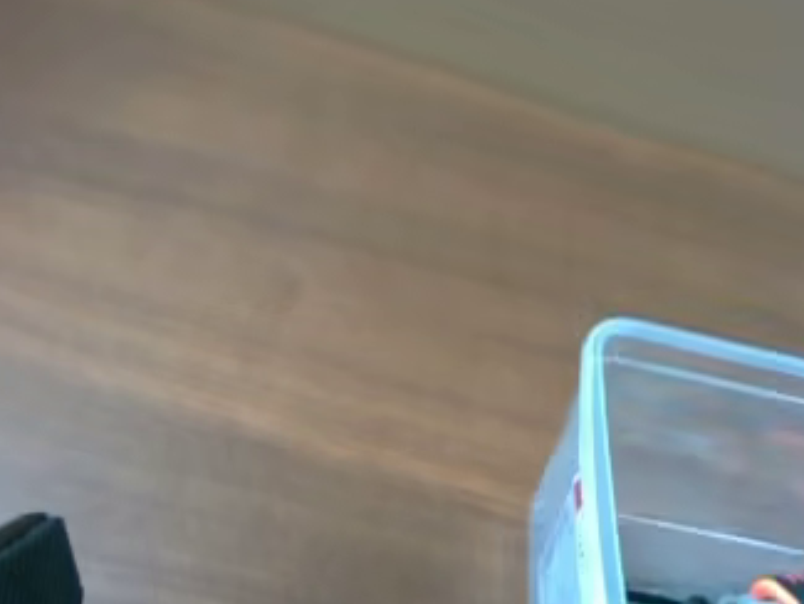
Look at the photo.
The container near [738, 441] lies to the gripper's right.
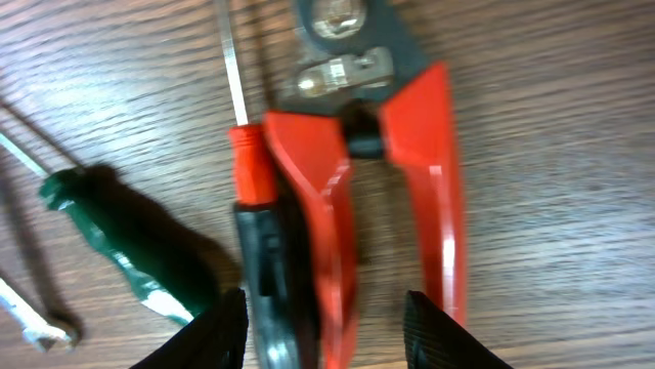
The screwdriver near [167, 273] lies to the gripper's left.
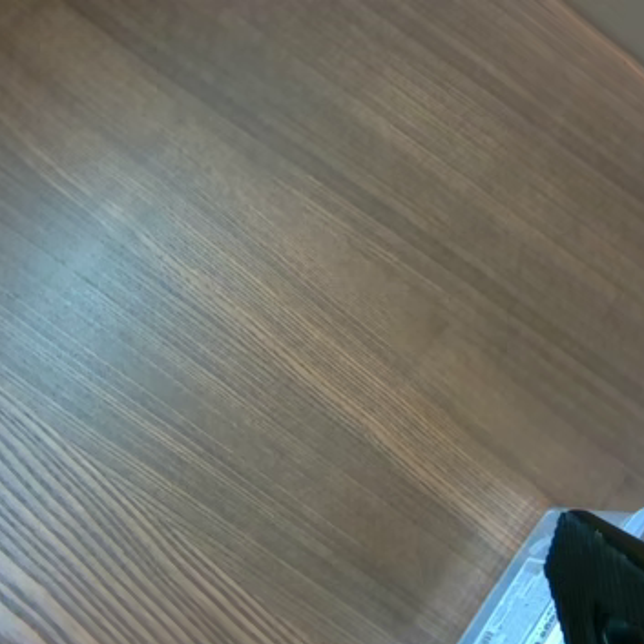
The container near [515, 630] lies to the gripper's right.
